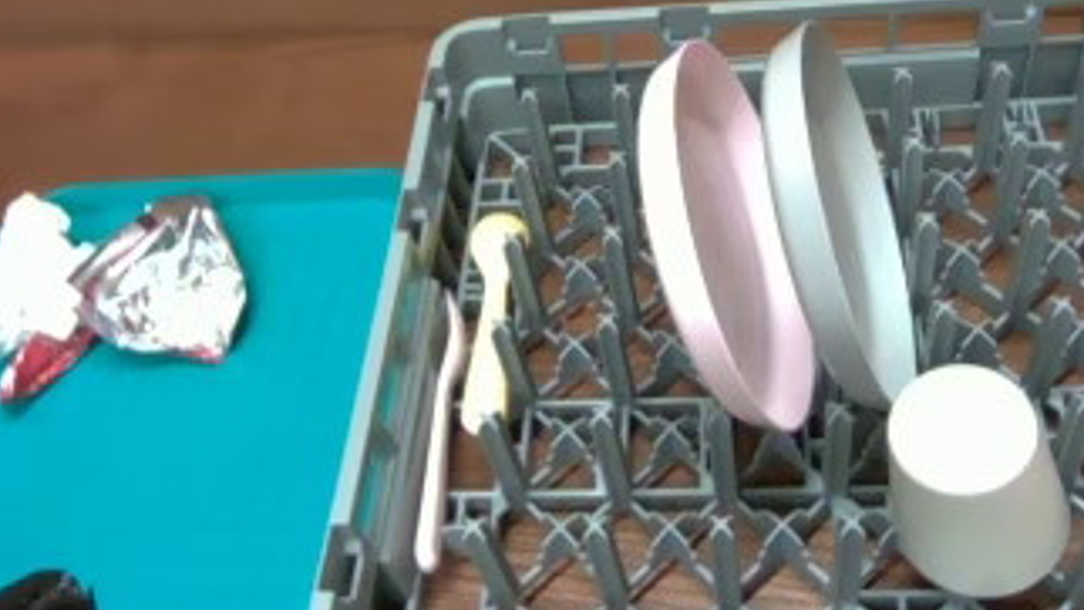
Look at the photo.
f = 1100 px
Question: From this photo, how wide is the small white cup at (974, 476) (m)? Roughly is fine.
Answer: 0.07 meters.

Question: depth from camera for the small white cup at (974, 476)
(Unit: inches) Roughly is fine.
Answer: 16 inches.

